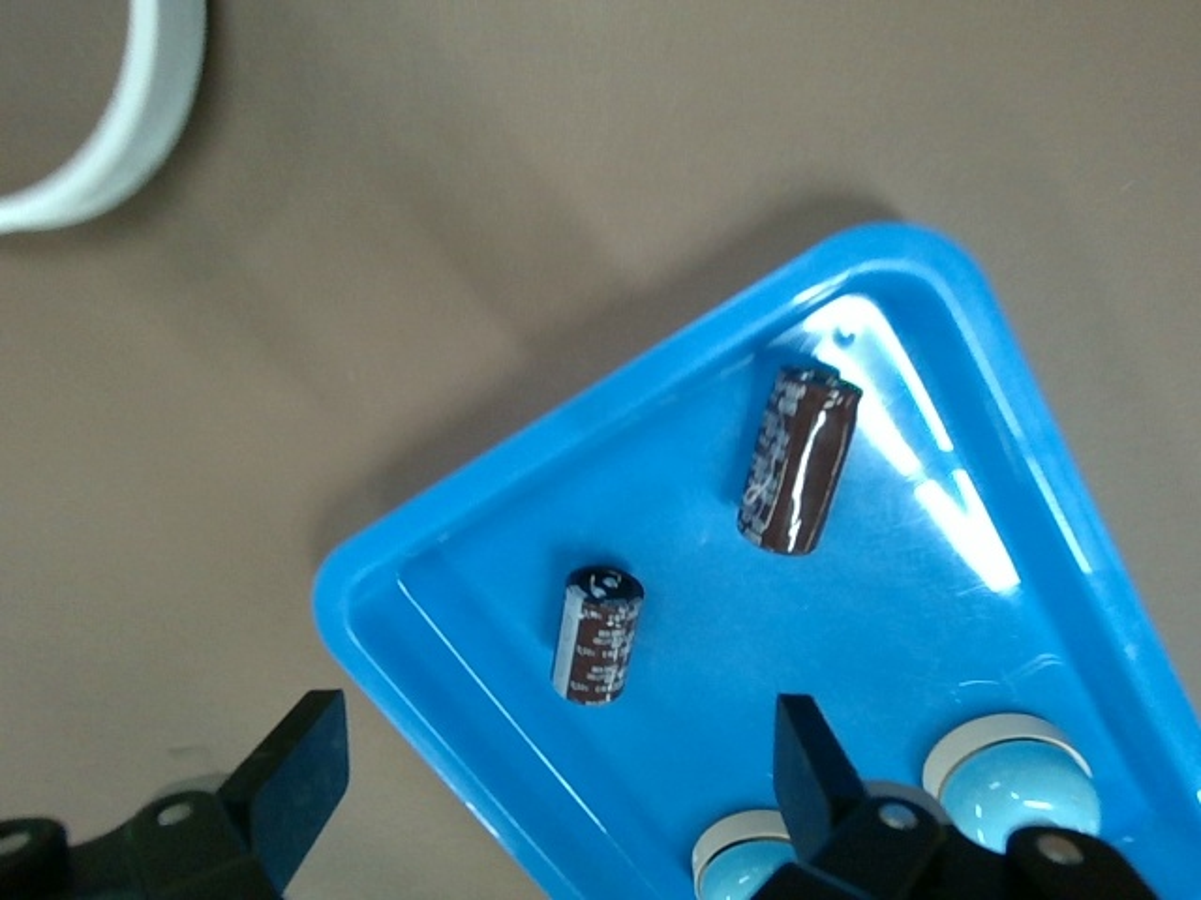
Q1. How far back from the lens is the electrolytic capacitor @ (603, 604) (cm)?
A1. 26.4 cm

Q2. How far back from the lens is the blue tray @ (965, 591) (cm)?
A2. 28.6 cm

Q3. What width must the gripper clear to close on the electrolytic capacitor @ (603, 604) (cm)?
A3. 2.7 cm

Q4. Need the electrolytic capacitor @ (603, 604)'s length. Answer in cm.
A4. 5.3 cm

